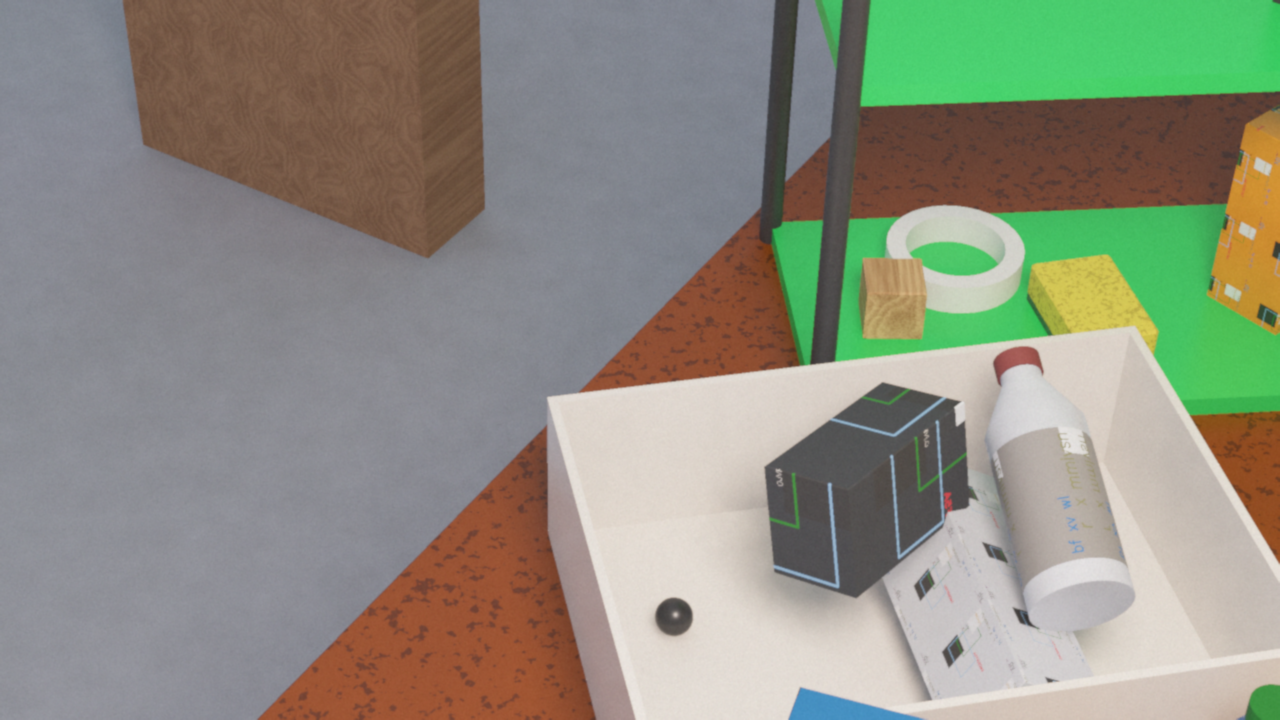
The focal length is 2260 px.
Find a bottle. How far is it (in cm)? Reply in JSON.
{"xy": [1054, 501], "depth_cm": 134.4}
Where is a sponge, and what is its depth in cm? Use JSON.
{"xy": [1086, 298], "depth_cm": 165.4}
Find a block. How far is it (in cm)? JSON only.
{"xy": [892, 298], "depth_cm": 164.1}
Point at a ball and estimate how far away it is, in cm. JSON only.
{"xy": [674, 616], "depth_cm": 143.1}
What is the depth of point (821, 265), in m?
1.505
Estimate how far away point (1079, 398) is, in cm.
153.9
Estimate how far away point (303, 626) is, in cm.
267.0
